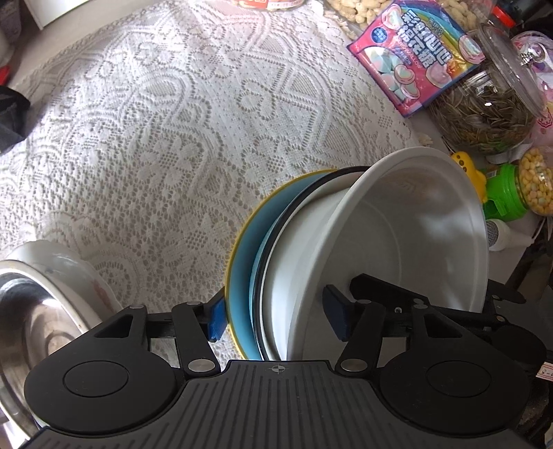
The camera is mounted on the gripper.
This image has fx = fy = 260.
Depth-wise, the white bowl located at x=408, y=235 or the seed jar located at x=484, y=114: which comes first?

white bowl

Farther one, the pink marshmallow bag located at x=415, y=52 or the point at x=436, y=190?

pink marshmallow bag located at x=415, y=52

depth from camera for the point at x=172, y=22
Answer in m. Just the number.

0.230

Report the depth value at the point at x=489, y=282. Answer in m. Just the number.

0.168

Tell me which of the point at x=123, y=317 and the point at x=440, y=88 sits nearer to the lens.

point at x=123, y=317

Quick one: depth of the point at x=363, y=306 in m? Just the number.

0.100

